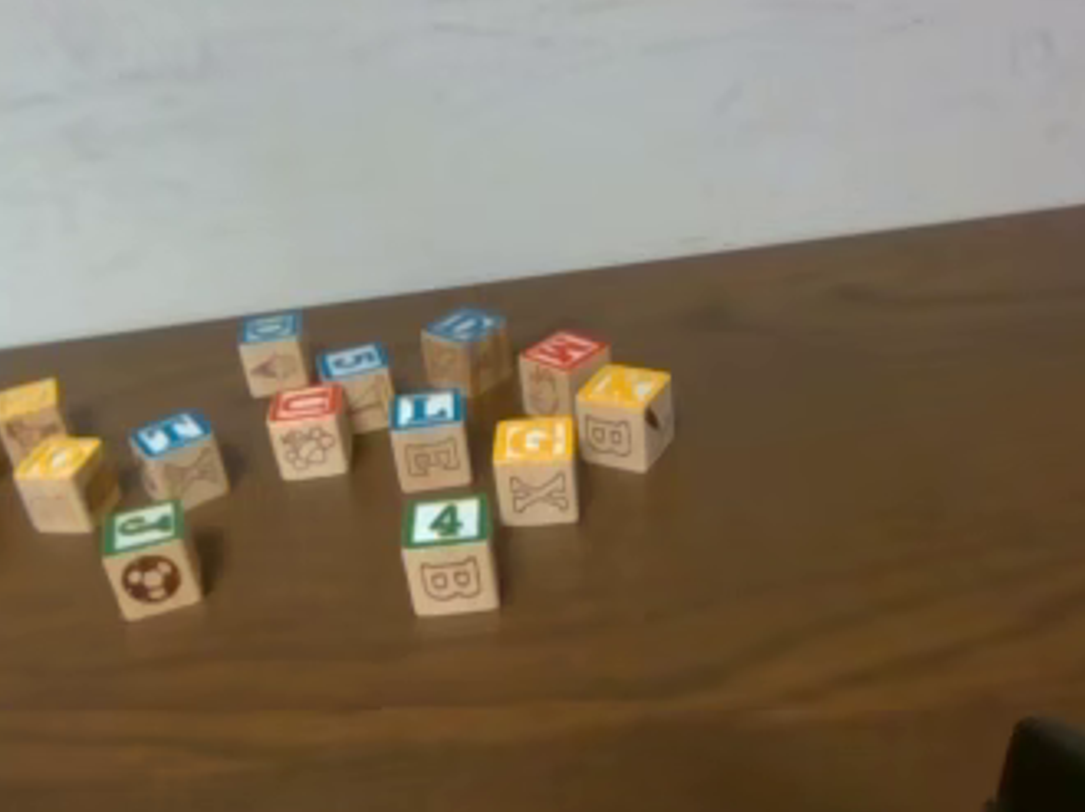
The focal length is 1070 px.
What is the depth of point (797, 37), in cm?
55.0
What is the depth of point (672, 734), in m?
0.316
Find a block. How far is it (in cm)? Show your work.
Pixel: (452, 576)
Edge pixels: (444, 497), (453, 611)
Apparent size = √((453 - 444)² + (611 - 497)²) = 114 px
Physical size ≈ 4.0 cm
Distance = focal length · physical size / apparent size = 1070 · 4.0 / 114 = 37.5 cm
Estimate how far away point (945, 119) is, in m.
0.568
